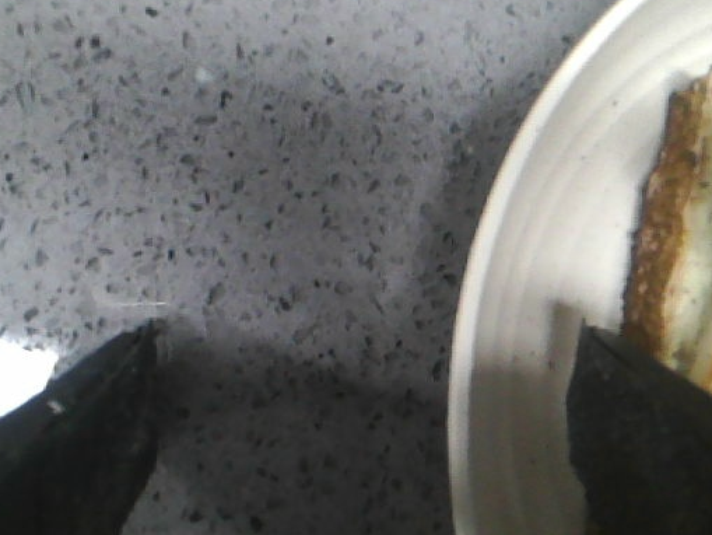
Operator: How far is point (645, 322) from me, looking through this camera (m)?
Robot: about 0.131 meters
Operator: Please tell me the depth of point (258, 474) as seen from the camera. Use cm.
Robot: about 13.0 centimeters
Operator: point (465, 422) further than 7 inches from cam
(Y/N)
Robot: N
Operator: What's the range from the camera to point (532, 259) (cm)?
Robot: about 13.2 centimeters
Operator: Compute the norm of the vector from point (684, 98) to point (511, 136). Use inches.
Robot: about 1.3 inches
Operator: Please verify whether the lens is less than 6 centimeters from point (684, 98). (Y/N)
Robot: N
